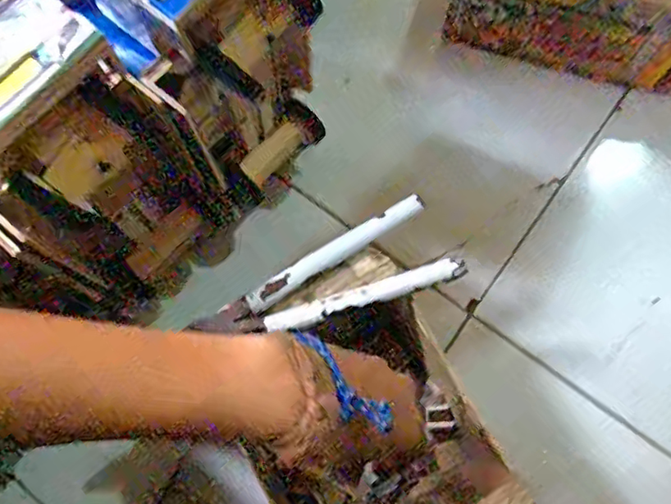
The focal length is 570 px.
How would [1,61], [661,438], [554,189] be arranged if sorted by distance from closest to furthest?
[1,61]
[661,438]
[554,189]

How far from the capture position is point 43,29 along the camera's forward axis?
30.0 centimetres

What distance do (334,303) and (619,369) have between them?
34.1 cm

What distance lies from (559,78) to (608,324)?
274 mm

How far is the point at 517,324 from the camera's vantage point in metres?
0.600

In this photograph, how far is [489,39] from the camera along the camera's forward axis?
624mm

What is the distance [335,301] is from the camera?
407mm

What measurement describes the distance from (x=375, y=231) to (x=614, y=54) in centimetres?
38.2

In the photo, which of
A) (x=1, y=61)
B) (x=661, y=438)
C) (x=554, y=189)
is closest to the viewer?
(x=1, y=61)

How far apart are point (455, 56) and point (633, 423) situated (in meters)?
0.430

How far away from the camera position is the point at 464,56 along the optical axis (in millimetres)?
639

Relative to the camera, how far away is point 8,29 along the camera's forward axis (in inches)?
11.80

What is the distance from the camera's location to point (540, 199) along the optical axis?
621 millimetres

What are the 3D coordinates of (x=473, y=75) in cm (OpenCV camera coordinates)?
(15.7, -20.0, 64.1)

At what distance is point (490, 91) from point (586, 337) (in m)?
0.289

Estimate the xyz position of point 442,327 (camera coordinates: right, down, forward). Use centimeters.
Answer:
(11.1, 7.9, 58.9)

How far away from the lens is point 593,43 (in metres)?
0.605

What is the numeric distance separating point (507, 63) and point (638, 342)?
0.329 meters

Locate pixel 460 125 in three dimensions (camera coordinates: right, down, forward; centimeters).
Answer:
(14.4, -14.6, 65.1)

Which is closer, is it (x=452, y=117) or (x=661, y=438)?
(x=661, y=438)

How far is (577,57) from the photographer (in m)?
0.617

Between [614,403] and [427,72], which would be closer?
[614,403]

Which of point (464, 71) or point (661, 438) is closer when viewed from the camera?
point (661, 438)
